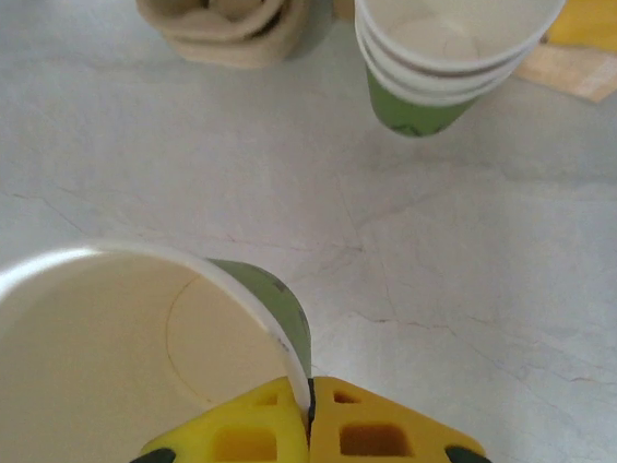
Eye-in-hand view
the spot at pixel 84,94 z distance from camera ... 352mm.
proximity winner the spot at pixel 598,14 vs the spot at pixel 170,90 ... The spot at pixel 598,14.
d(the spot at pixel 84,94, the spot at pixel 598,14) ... 378mm.
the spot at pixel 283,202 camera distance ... 326mm.
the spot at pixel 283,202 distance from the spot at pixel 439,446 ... 272mm.
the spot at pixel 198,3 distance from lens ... 309mm.
